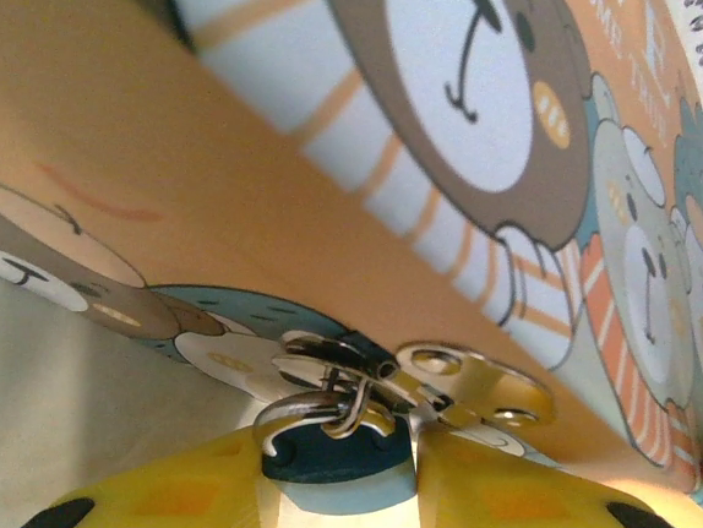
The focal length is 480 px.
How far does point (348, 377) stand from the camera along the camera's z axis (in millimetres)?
73

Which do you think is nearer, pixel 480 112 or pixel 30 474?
pixel 480 112

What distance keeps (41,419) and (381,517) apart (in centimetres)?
8.5

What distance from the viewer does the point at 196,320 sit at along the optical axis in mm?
71

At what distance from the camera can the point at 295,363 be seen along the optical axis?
0.247 ft

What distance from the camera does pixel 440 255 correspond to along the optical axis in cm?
4.2

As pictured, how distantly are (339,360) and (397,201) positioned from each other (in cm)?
3.4

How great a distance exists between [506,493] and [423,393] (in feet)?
0.060

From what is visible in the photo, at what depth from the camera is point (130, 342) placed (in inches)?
3.46

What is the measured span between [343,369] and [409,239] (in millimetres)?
34

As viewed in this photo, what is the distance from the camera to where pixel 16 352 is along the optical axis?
75 millimetres

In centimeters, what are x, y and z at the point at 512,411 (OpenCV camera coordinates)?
(2.2, 2.0, 6.5)

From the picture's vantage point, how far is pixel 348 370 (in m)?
0.069

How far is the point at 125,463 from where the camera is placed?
0.273ft

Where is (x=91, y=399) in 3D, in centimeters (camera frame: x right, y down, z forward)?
(-4.5, 2.3, 8.1)

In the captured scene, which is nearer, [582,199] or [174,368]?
[582,199]

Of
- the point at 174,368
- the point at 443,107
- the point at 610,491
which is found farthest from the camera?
the point at 174,368
